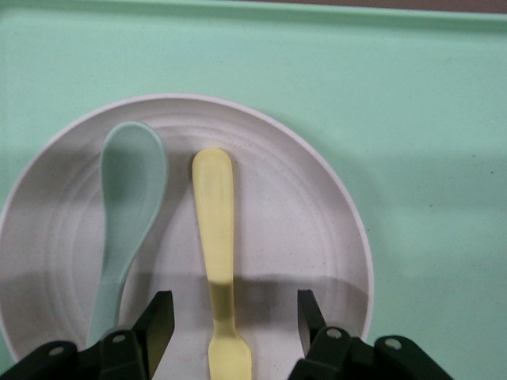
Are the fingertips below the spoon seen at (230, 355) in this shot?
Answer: No
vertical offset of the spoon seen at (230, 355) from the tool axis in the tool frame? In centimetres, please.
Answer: Down by 3.5 cm
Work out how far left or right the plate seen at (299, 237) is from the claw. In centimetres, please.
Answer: Right by 3.6 cm
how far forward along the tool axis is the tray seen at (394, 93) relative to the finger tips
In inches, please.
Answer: About 0.6 in
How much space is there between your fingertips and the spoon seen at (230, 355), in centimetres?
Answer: About 3.6 cm
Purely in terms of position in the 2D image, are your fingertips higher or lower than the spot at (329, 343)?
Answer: Higher
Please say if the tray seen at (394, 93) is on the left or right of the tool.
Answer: Right
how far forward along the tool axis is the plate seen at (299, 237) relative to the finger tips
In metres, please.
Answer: About 0.013 m
